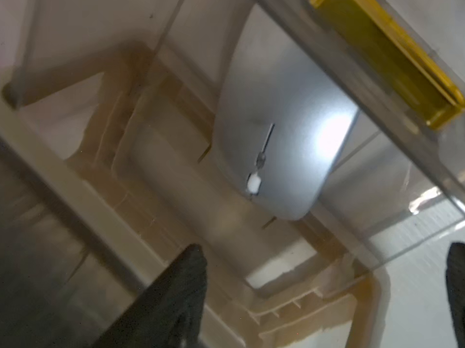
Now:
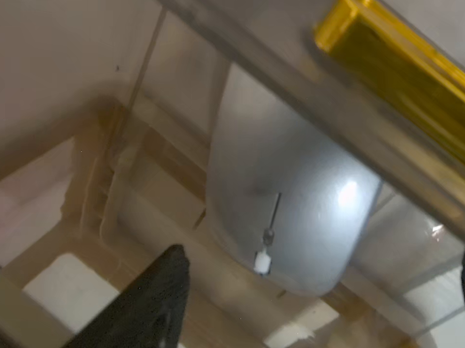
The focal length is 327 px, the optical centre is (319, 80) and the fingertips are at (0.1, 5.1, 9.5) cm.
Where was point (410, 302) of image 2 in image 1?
[371, 242]
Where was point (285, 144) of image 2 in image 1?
[281, 83]
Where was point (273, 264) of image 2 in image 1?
[262, 185]
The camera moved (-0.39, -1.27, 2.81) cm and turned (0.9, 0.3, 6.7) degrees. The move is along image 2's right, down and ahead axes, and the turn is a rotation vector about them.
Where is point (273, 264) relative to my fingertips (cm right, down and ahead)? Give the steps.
Same point in image 1: (262, 185)
Lens distortion: small
With the camera's turn undone = (262, 185) rotated by (-0.9, -0.3, -6.7) degrees = (273, 197)
Parallax in y = 197 - 264 = -67 px
Pixels from centre = 197 - 80 = 117 px
Depth = (focal length × move down - pixels from centre × move ahead) / parallax = (327 × (-1.27) - 117 × 2.81) / (-67) = (-415.29 - 328.77) / (-67) = -744.06 / (-67) = 11.1 cm
Right of the camera ≈ -1.6 cm
Down from the camera ≈ 5.9 cm
From the fingertips = (right, down, depth) - fingertips = (-1.6, 5.9, 11.1) - (0.1, 5.1, 9.5) = (-1.7, 0.8, 1.6) cm
Between the fingers? maybe
